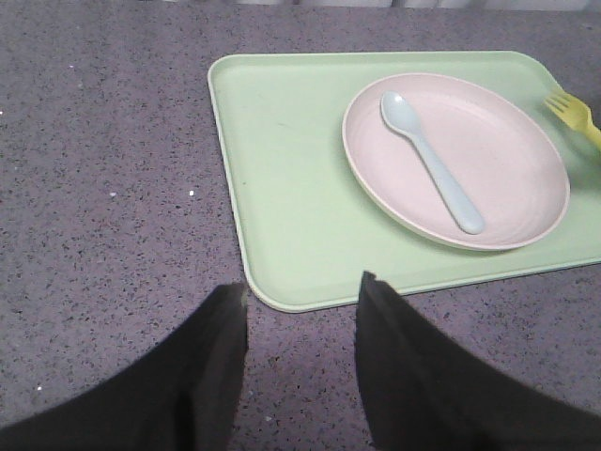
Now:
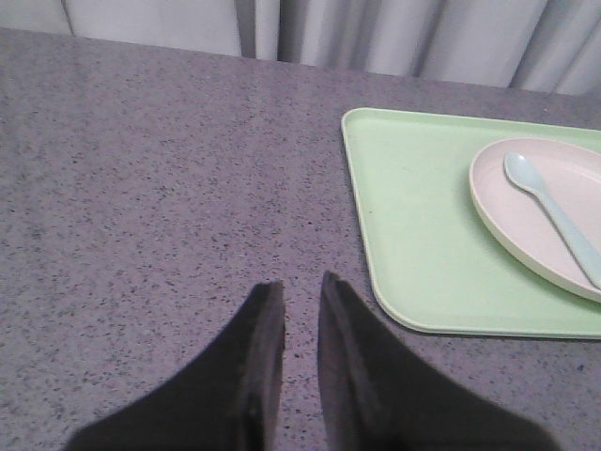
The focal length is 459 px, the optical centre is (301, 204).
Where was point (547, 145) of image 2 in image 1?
[422, 79]
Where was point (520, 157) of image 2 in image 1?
[397, 96]
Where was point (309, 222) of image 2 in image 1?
[177, 206]
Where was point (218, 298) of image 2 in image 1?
[76, 316]
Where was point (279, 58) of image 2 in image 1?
out of view
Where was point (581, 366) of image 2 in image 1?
[447, 314]
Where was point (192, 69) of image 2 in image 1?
[24, 24]
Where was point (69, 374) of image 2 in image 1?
out of view
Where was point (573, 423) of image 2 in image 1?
hidden
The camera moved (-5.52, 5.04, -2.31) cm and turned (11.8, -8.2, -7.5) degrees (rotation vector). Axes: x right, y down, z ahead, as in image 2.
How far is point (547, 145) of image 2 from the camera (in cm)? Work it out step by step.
In image 1: (422, 79)
Lens distortion: small
Without the rotation = (422, 79) rotated by (-11.8, 8.2, 7.5) degrees = (500, 194)
Shift in y = 194 - 145 = 49 px
Pixels from centre = 194 - 204 = -10 px
Depth = (focal length × move down - pixels from centre × move ahead) / shift = (459 × 5.04 - (-10) × (-2.31)) / 49 = (2313.36 - 23.1) / 49 = 2290.26 / 49 = 46.7 cm
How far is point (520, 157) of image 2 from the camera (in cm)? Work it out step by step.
In image 1: (397, 96)
Lens distortion: small
Without the rotation = (397, 96) rotated by (-11.8, 8.2, 7.5) degrees = (472, 208)
Shift in y = 208 - 157 = 51 px
Pixels from centre = 208 - 204 = 4 px
Depth = (focal length × move down - pixels from centre × move ahead) / shift = (459 × 5.04 - 4 × (-2.31)) / 51 = (2313.36 - (-9.24)) / 51 = 2322.6 / 51 = 45.5 cm
